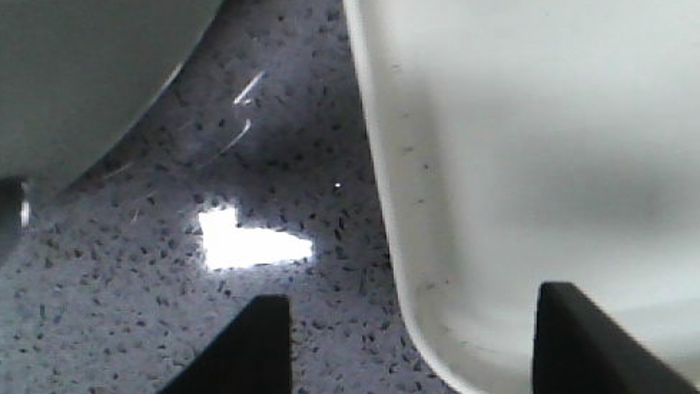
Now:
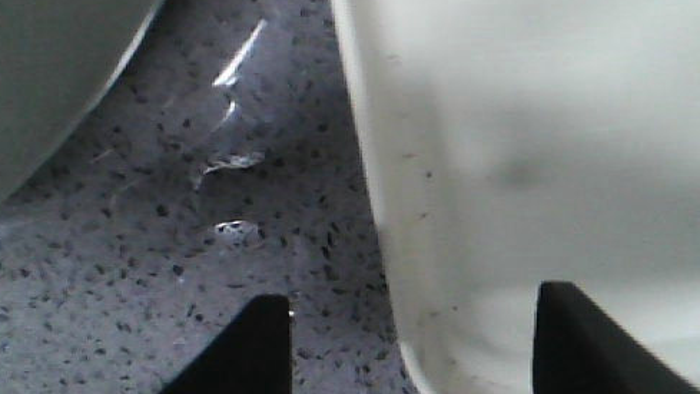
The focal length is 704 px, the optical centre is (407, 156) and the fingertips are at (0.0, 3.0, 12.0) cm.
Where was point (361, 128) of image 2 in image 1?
[369, 126]
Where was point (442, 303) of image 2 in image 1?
[437, 277]
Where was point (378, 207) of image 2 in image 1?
[383, 194]
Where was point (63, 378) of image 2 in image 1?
[107, 348]
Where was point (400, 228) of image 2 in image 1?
[401, 212]
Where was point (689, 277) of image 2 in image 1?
[645, 252]
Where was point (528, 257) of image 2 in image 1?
[510, 236]
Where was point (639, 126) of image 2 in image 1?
[601, 125]
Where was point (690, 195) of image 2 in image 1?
[644, 183]
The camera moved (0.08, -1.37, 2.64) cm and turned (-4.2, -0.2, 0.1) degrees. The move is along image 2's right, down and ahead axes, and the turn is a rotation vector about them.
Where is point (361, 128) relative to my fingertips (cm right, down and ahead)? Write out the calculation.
Match in image 1: (369, 126)
Lens distortion: small
Without the rotation = (369, 126) rotated by (4.2, 0.2, -0.1) degrees = (371, 74)
Shift in y = 74 - 128 = -54 px
Pixels from centre = 74 - 156 = -82 px
Depth = (focal length * move down - pixels from centre * move ahead) / shift = (704 * (-1.37) - (-82) * 2.64) / (-54) = (-964.48 - (-216.48)) / (-54) = -748 / (-54) = 13.9 cm
Right of the camera = (x - centre x) * depth / focal length = (361 - 407) * 13.9 / 704 = -0.9 cm
Down from the camera = (y - centre y) * depth / focal length = (128 - 156) * 13.9 / 704 = -0.6 cm
From the fingertips = (right, down, depth) - fingertips = (-0.9, -0.6, 13.9) - (0.0, 3.0, 12.0) = (-0.9, -3.6, 1.9) cm
Would closing now pinch that exact spot? no
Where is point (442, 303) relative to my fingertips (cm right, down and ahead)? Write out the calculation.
Match in image 1: (437, 277)
Lens distortion: small
Without the rotation = (437, 277) rotated by (4.2, 0.2, -0.1) degrees = (439, 224)
Shift in y = 224 - 303 = -79 px
Pixels from centre = 224 - 156 = 68 px
Depth = (focal length * move down - pixels from centre * move ahead) / shift = (704 * (-1.37) - 68 * 2.64) / (-79) = (-964.48 - 179.52) / (-79) = -1144 / (-79) = 14.5 cm
Right of the camera = (x - centre x) * depth / focal length = (442 - 407) * 14.5 / 704 = 0.7 cm
Down from the camera = (y - centre y) * depth / focal length = (303 - 156) * 14.5 / 704 = 3.0 cm
From the fingertips = (right, down, depth) - fingertips = (0.7, 3.0, 14.5) - (0.0, 3.0, 12.0) = (0.7, 0.0, 2.5) cm
Would closing now pinch that exact spot? no
